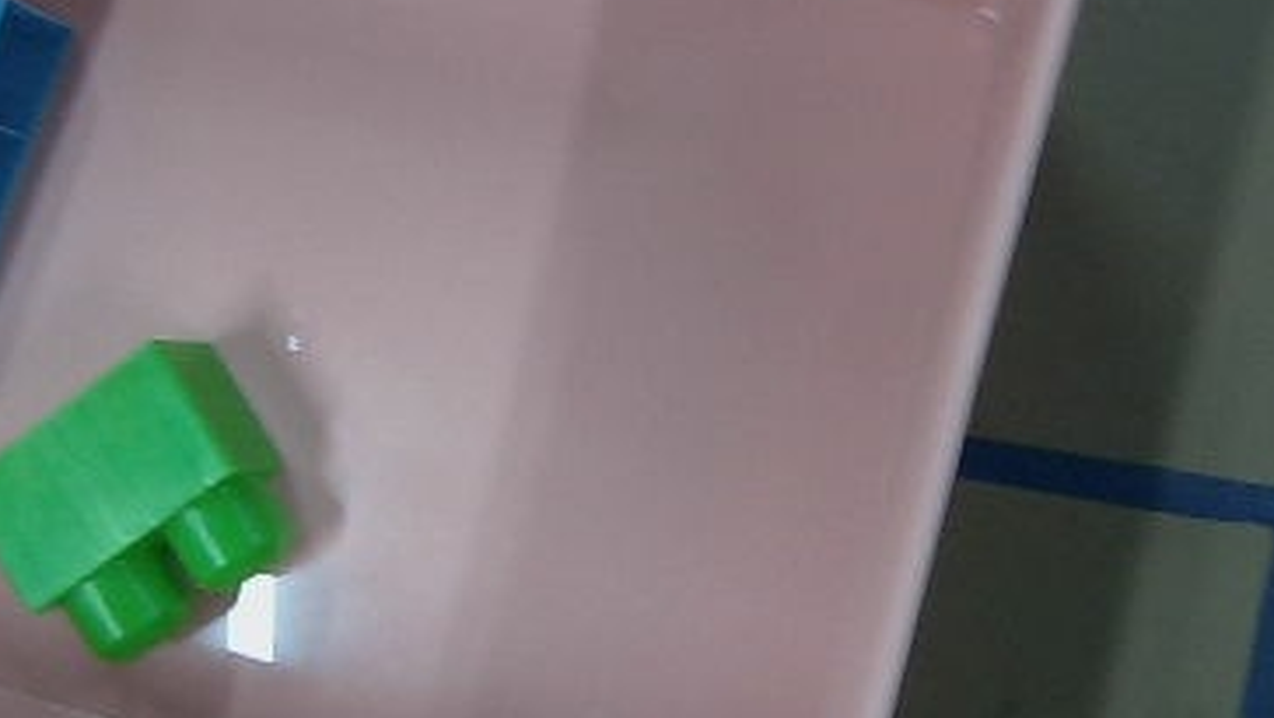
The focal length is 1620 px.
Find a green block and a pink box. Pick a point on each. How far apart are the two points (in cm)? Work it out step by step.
Green block: pixel (131, 499), depth ≈ 36.9 cm
Pink box: pixel (558, 96), depth ≈ 38.7 cm
Difference across the image ≈ 13.6 cm
Depth difference = 38.7 - 36.9 = 1.8 cm
Distance = √(difference across the image² + depth difference²) = √(13.6² + 1.8²) = 13.7 cm
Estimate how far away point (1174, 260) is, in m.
0.372
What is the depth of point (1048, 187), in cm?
37.2
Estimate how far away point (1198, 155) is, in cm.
37.1
